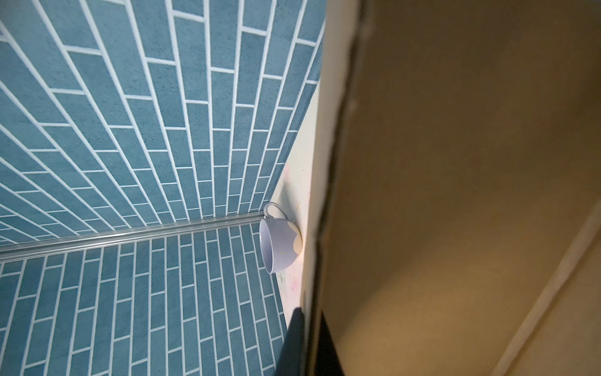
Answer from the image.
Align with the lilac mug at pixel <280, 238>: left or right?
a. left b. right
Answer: a
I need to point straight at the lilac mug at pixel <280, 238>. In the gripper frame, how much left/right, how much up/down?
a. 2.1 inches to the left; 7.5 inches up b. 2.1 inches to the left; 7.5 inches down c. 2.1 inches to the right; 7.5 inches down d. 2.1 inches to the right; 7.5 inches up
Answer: b
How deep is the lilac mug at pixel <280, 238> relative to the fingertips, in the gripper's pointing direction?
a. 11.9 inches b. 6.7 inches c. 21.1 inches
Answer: a
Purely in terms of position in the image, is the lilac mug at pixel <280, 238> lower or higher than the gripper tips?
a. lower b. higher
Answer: b
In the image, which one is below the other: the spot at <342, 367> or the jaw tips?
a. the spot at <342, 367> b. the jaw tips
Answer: a
